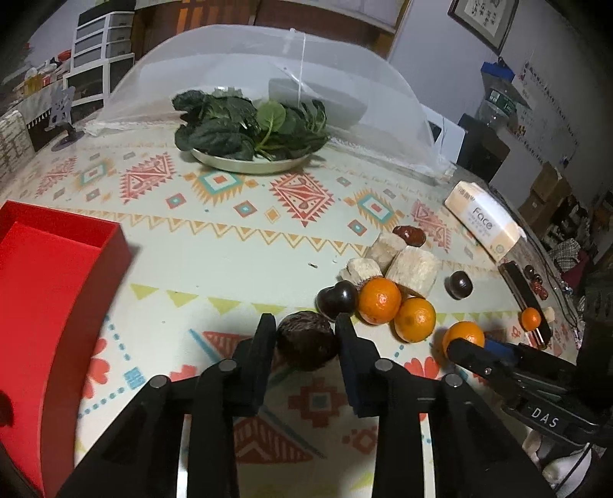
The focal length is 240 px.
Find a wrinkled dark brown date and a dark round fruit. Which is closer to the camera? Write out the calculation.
Wrinkled dark brown date: pixel (307, 340), depth ≈ 10.2 cm
Dark round fruit: pixel (337, 299), depth ≈ 14.6 cm
Compare the depths: 10.2 < 14.6
Closer: wrinkled dark brown date
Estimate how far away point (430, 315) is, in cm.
14.5
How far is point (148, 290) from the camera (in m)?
0.136
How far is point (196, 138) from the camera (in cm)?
19.5
